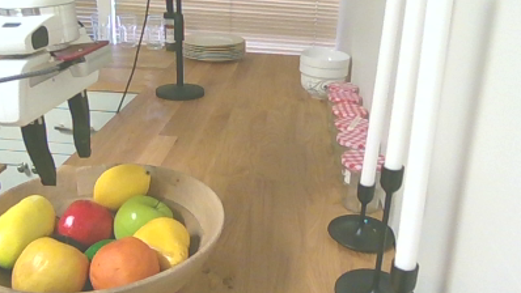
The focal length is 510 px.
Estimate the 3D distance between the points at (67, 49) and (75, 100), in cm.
9.3
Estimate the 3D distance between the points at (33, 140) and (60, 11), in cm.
16.0
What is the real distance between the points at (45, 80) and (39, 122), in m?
0.051
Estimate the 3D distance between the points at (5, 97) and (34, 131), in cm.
6.7
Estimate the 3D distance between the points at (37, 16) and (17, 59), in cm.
6.1
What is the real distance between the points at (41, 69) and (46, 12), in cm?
6.9
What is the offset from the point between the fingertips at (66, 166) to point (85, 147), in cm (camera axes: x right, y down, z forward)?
1.6, -2.5, 3.1
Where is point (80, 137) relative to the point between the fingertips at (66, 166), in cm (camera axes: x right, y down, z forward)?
1.0, -3.8, 2.8
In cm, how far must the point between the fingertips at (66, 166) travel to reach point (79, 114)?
7.4
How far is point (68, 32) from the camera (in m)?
0.620
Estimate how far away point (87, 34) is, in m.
0.710
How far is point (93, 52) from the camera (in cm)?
72.7
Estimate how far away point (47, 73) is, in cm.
62.4
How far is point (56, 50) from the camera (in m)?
0.624
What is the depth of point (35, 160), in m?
0.638
